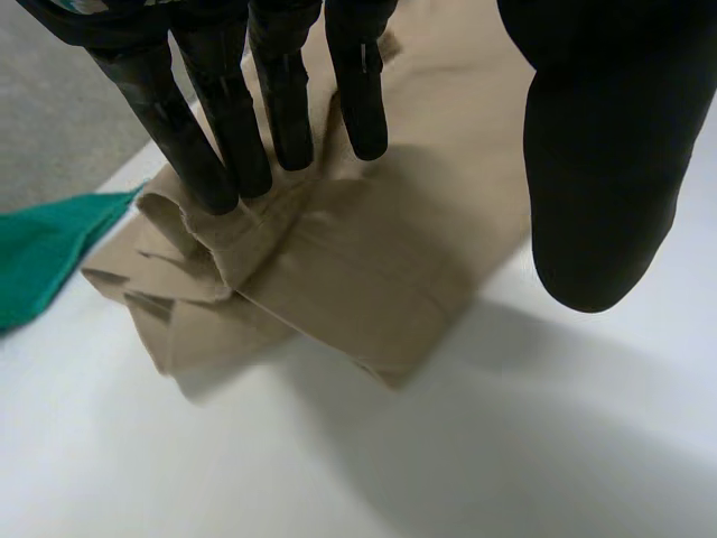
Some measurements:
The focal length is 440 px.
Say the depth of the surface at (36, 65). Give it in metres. 0.513 m
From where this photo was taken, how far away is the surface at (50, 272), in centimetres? 37.9 cm
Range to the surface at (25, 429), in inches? 10.0 in
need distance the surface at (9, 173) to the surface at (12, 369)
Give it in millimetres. 335 mm
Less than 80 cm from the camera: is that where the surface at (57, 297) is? yes
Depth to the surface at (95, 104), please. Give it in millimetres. 561 mm
